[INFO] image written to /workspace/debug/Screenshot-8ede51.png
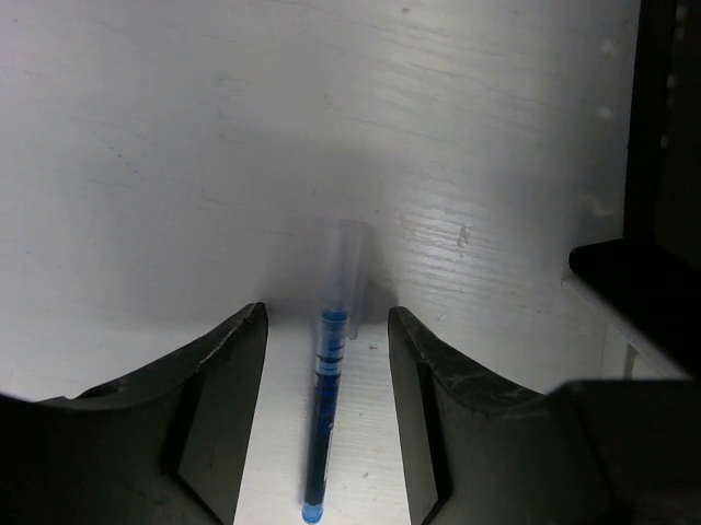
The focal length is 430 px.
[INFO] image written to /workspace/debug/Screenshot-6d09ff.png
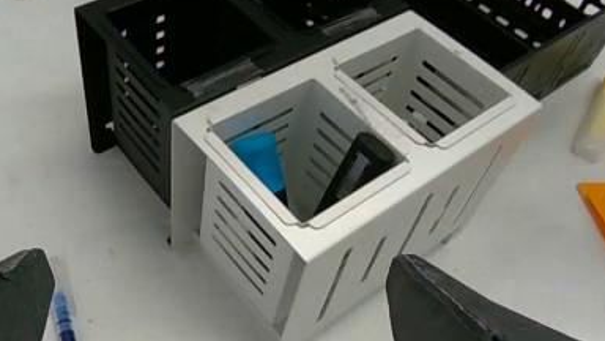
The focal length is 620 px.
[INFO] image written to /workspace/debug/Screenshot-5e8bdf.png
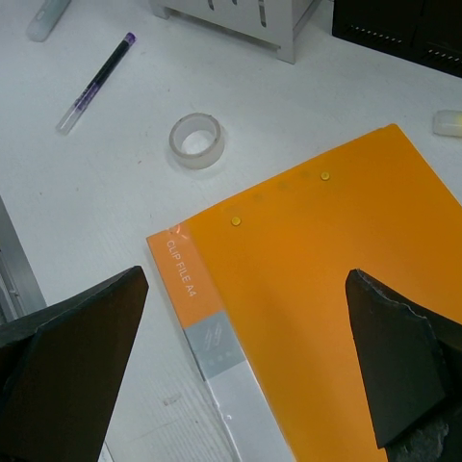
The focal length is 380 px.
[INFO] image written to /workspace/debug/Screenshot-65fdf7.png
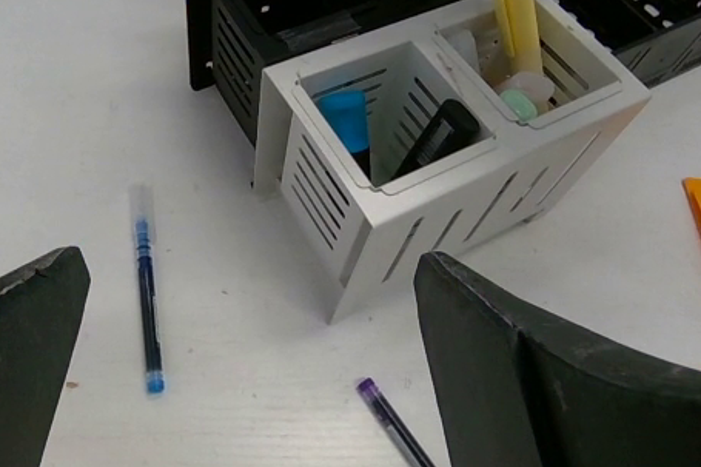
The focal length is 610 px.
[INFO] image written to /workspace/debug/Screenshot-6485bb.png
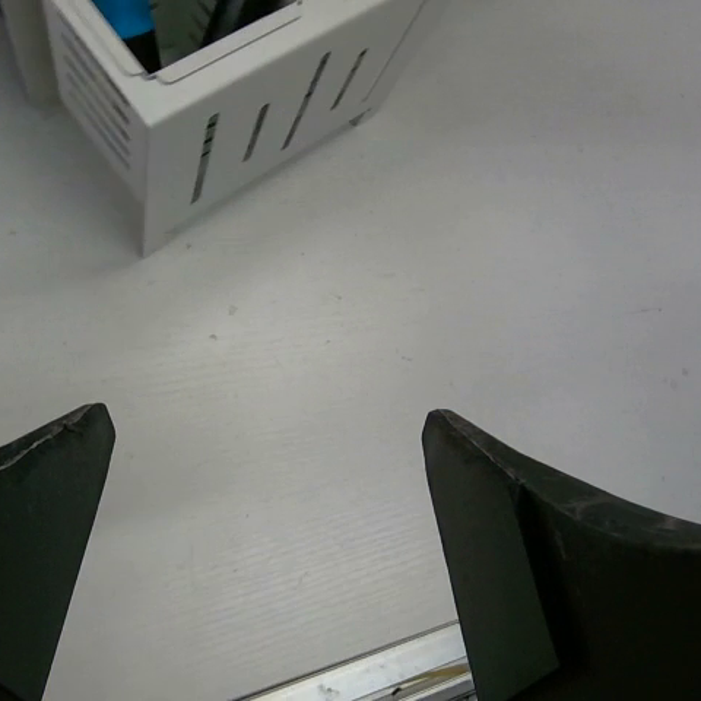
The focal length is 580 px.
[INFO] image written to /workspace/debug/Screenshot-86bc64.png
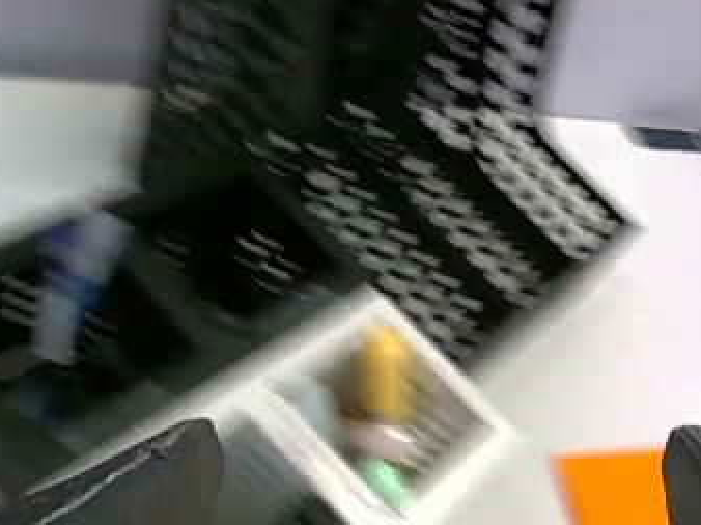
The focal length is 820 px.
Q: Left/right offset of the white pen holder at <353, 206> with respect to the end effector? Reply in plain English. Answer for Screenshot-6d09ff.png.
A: The side-to-side move that centers the gripper on the white pen holder at <353, 206> is 6.0 cm to the right.
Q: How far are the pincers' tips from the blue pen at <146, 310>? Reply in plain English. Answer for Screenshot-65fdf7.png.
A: The blue pen at <146, 310> sits 24.1 cm from the gripper's fingertips.
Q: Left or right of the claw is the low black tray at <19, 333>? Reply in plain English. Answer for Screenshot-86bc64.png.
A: Compared with the jaws, the low black tray at <19, 333> is off to the left.
